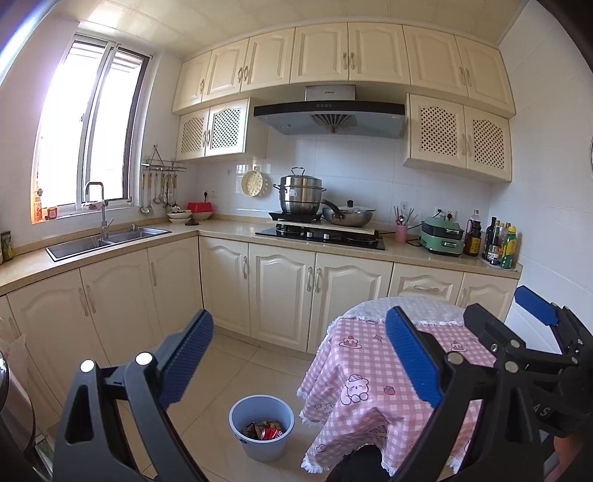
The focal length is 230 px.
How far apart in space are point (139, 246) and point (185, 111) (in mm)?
1302

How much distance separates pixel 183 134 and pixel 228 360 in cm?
186.6

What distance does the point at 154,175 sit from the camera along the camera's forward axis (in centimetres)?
155.7

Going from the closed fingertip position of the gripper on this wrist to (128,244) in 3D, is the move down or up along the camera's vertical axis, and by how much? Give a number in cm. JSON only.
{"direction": "up", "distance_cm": 5.8}

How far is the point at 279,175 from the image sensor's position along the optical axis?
69.58 inches

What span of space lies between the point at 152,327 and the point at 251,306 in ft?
2.17

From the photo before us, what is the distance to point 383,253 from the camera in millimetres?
1078

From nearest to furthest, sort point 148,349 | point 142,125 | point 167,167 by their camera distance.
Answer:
point 148,349, point 142,125, point 167,167

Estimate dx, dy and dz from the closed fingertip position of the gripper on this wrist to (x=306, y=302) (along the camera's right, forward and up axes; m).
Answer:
(0.043, 1.129, -0.269)

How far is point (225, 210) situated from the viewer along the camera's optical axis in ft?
6.62

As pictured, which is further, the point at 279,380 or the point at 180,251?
the point at 180,251

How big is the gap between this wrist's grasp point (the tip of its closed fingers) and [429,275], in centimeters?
108.0

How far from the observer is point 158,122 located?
144.1 cm

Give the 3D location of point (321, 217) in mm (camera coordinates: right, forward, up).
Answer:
(152, 1513, 209)

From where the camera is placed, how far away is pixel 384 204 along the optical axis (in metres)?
1.53

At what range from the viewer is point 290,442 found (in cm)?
77.4

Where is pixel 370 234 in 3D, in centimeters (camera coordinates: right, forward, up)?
(43.4, 133.6, 8.2)

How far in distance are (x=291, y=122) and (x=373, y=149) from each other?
0.61m

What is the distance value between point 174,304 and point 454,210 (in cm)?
203.4

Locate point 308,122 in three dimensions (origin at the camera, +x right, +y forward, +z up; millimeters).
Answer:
(62, 1328, 819)

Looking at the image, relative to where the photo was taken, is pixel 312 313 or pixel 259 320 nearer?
pixel 312 313

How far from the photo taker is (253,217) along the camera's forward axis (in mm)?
1925

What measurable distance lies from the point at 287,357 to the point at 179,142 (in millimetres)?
1977

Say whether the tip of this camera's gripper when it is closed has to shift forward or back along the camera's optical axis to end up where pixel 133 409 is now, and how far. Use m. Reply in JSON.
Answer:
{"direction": "back", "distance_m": 0.081}

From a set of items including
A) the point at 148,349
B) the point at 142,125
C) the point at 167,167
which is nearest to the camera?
the point at 148,349

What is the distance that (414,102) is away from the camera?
1.03 metres

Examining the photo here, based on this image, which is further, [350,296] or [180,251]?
[180,251]
